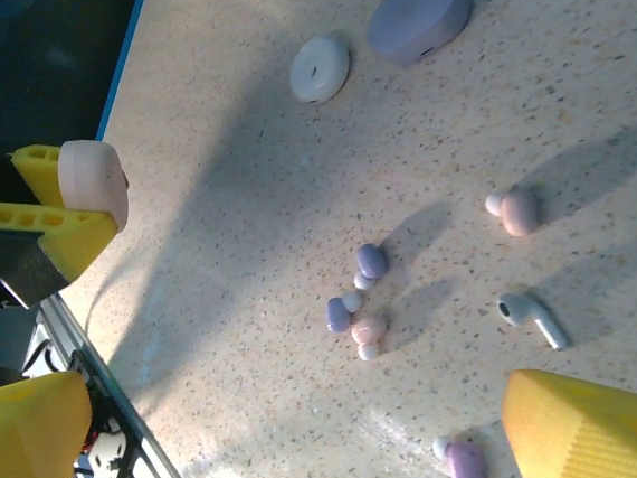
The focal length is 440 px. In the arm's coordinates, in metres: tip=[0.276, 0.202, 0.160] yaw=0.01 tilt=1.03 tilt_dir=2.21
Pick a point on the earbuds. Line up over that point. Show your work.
Earbuds: at (372, 261)
Where the gripper would land: (531, 378)
Error right in the picture ≈ -0.071 m
Error up in the picture ≈ 0.065 m
Picture right, in the arm's axes = (cos(yaw), sin(yaw)) = (cos(0.01), sin(0.01)) = (1.000, 0.010)
Picture up, in the arm's axes = (-sin(yaw), cos(yaw)) = (-0.010, 1.000)
Move = error right × picture right + error up × picture up = -0.071 × (1.000, 0.010) + 0.065 × (-0.010, 1.000) = (-0.072, 0.064) m
Goal = tip + move = (0.276, 0.202) + (-0.072, 0.064) = (0.204, 0.266) m
Distance to move = √((-0.072)² + 0.064²) = 0.096 m
Already lined up (within 0.02 m)? 0.096 ≥ 0.02, so no
